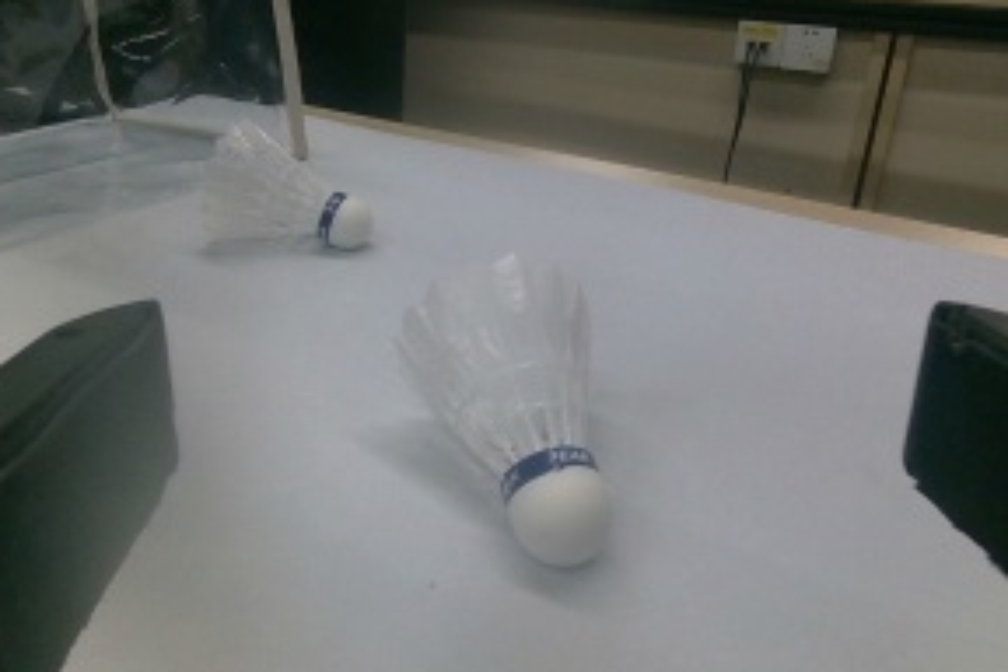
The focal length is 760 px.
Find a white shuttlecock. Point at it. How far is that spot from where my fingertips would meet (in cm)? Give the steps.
Where the fingertips would meet: at (530, 334), depth ≈ 11.2 cm
White shuttlecock: at (495, 334), depth ≈ 22.9 cm
Ahead = object depth - fingertip depth = 22.9 - 11.2 = 11.7 cm
Right of the fingertips ≈ -0.1 cm
Down from the fingertips ≈ 0.9 cm
Straight-line distance = √(ahead² + right² + down²) = √(11.7² + (-0.1)² + 0.9²) = 11.7 cm
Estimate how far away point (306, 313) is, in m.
0.321
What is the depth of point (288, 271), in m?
0.360
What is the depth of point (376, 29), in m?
1.214
